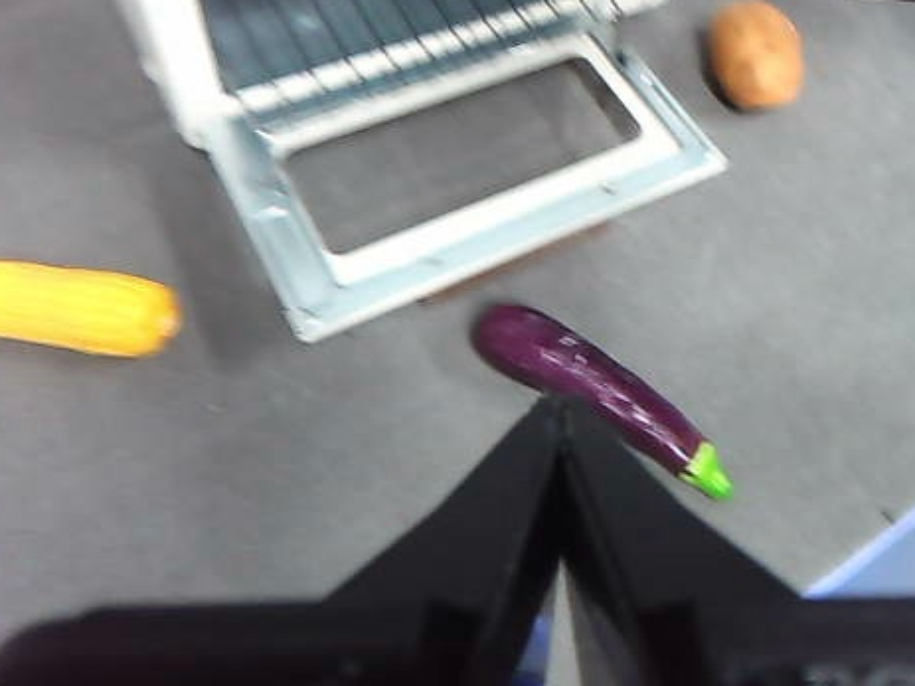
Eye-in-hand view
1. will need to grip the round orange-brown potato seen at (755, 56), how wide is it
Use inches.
2.6 in.
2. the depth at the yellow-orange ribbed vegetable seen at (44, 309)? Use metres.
0.480 m.
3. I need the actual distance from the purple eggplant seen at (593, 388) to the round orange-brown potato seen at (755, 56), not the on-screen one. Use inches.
11.0 in.
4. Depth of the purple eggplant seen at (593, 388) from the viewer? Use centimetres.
49.8 cm.
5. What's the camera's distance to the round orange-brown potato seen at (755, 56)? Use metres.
0.634 m.
